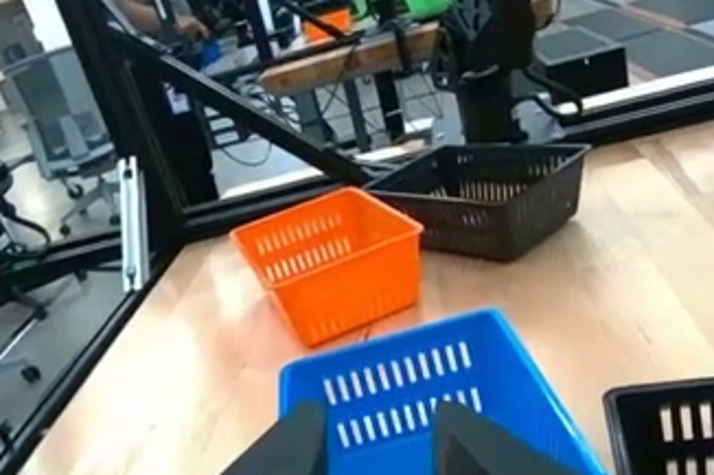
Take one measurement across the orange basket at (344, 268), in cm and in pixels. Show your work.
Physical size ≈ 11.4 cm
Edges: (268, 290), (422, 226)
Apparent size = √((422 − 268)² + (290 − 226)²) = 167 px
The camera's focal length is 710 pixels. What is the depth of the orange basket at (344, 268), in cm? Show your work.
Distance from the camera = focal length × physical size ÷ apparent size = 710 × 11.4 ÷ 167 = 48.5 cm
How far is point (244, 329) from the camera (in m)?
0.561
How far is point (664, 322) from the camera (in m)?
0.394
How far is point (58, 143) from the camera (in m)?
4.623
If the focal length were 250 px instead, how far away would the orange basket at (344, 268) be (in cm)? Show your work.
Distance from the camera = focal length × physical size ÷ apparent size = 250 × 11.4 ÷ 167 = 17.1 cm
